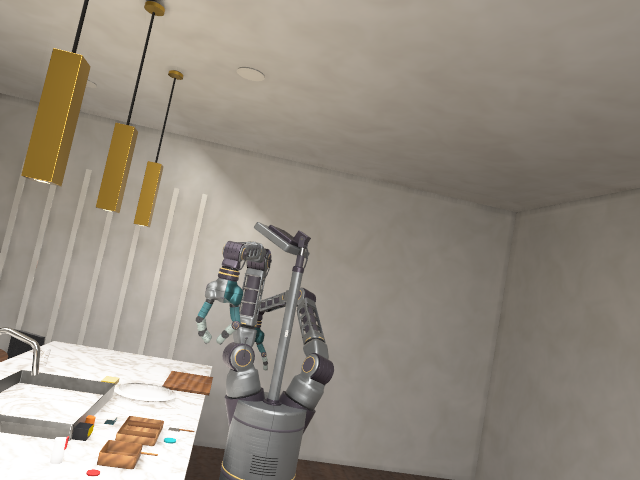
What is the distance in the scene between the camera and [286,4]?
2.200 m

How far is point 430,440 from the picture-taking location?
517.4 centimetres

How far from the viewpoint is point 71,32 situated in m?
2.950

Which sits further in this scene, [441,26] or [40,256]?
[40,256]

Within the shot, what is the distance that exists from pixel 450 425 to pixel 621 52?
4216 millimetres

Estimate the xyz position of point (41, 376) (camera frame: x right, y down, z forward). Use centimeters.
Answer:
(-153.1, 75.0, 266.1)

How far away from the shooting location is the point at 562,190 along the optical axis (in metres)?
4.292

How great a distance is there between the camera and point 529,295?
16.189 feet

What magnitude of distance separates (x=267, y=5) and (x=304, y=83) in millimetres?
824

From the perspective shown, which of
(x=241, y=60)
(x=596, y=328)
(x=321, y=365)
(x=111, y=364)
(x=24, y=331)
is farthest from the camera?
(x=24, y=331)

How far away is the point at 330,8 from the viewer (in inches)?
85.23

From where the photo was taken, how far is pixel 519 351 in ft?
16.104

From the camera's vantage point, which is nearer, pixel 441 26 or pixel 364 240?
pixel 441 26

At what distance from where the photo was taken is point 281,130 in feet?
13.504

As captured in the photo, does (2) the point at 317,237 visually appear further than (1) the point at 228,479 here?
Yes

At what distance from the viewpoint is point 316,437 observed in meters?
4.972

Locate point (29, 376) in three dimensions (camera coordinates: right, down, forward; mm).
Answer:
(-1591, 748, 2651)

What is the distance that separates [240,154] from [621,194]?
3495 millimetres

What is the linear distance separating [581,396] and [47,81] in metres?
4.258

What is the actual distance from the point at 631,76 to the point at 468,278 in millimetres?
3328

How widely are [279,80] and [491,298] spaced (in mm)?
3577

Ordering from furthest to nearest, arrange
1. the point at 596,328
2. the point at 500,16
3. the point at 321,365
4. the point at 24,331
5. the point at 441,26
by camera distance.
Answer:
the point at 24,331 > the point at 596,328 > the point at 321,365 > the point at 441,26 > the point at 500,16

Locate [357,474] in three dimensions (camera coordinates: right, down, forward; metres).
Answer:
(0.373, 2.334, 4.818)
